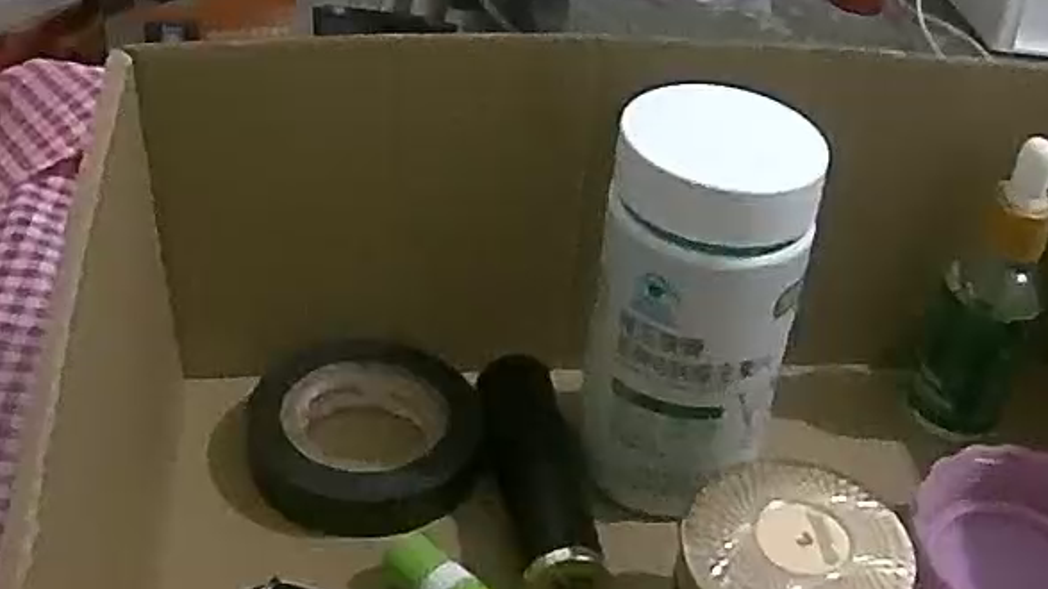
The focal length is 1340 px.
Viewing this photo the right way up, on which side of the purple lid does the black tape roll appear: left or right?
left
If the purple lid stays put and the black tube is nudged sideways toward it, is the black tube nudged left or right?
right
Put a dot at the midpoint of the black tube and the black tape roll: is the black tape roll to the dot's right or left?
left
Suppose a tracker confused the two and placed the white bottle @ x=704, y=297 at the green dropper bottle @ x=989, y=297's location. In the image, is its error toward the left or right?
right
